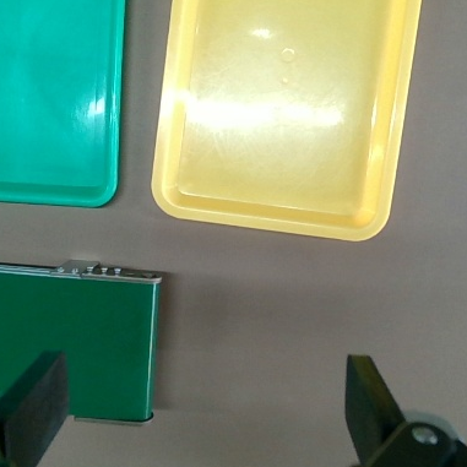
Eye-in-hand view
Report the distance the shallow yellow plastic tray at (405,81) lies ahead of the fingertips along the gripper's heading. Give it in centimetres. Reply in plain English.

In the gripper's forward direction, the gap from the tips to the shallow yellow plastic tray at (405,81) measures 36.3 cm.

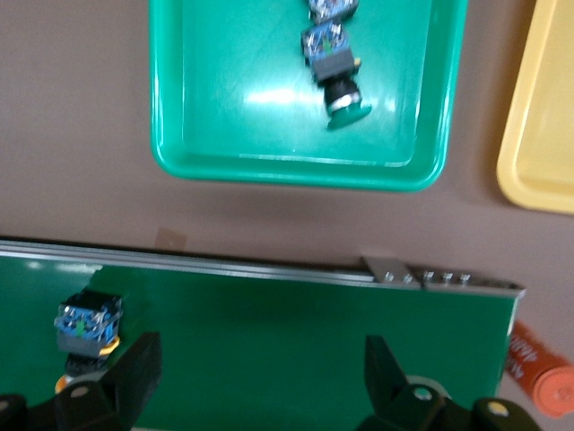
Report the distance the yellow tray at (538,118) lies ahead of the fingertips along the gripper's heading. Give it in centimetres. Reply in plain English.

In the gripper's forward direction, the gap from the tips to the yellow tray at (538,118) measures 15.0 cm.

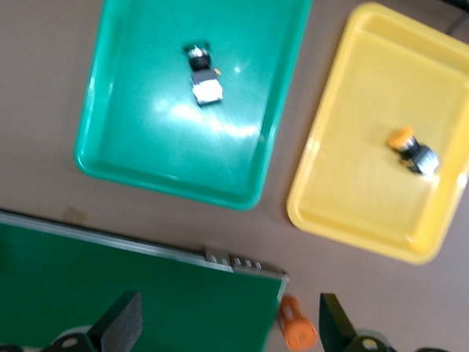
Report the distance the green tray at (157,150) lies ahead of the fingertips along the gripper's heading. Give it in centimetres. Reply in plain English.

In the gripper's forward direction, the gap from the tips to the green tray at (157,150) measures 27.6 cm.

